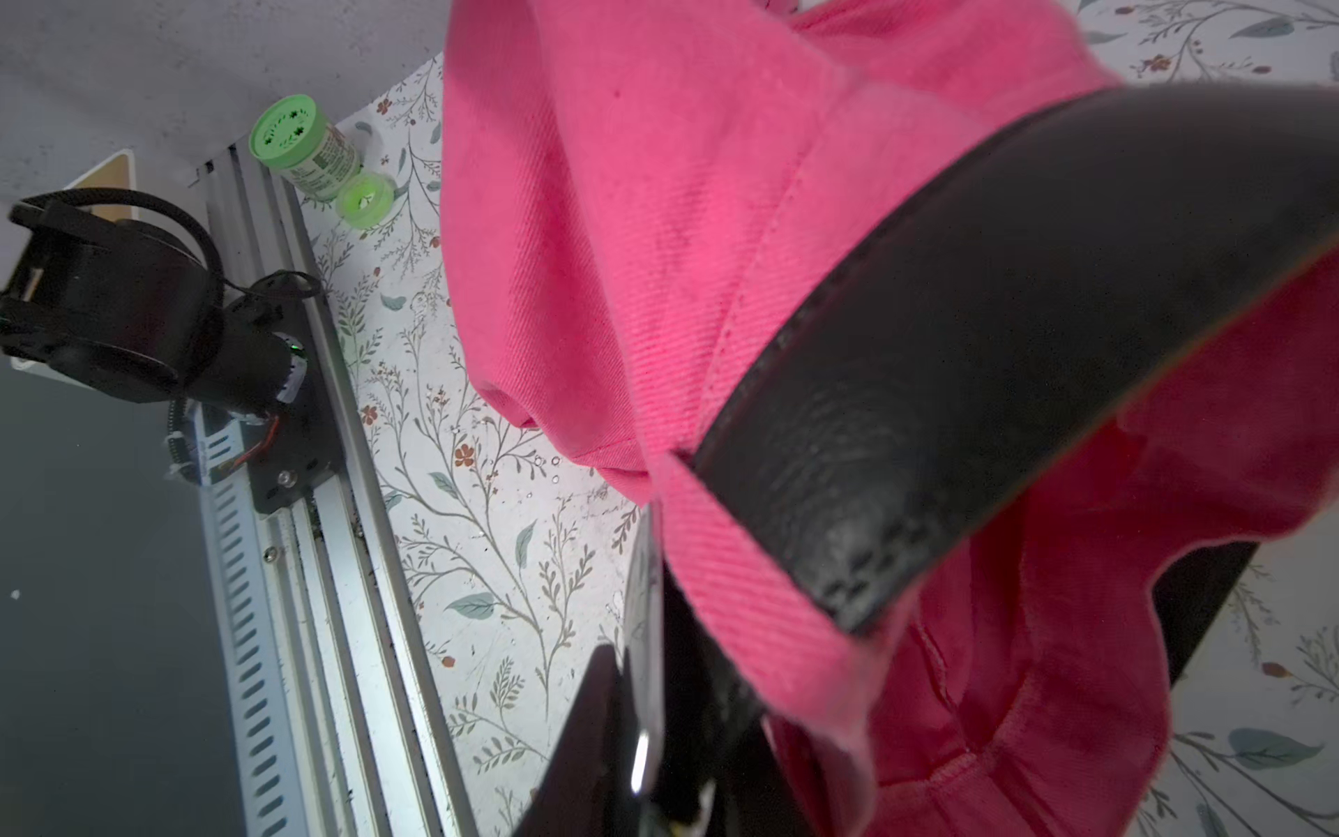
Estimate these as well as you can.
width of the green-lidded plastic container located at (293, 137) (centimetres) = 6
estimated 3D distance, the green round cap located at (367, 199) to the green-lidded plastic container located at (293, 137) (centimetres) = 7
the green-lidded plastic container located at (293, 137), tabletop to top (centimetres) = 5
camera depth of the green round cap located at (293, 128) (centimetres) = 41
